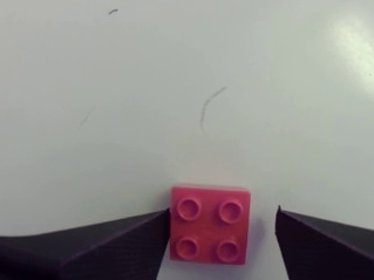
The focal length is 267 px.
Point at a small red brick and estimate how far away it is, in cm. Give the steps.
Position in the image: (211, 225)
Edges: (170, 223), (248, 227)
Span in pixels = sqrt((248 - 170)^2 + (227 - 223)^2) = 78 px
Actual span ≈ 3.3 cm
Distance from the camera = focal length * actual span / span in pixels = 267 * 3.3 / 78 = 11.3 cm
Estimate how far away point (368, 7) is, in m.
0.128
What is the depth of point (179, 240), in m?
0.106
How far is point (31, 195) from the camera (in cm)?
12.0
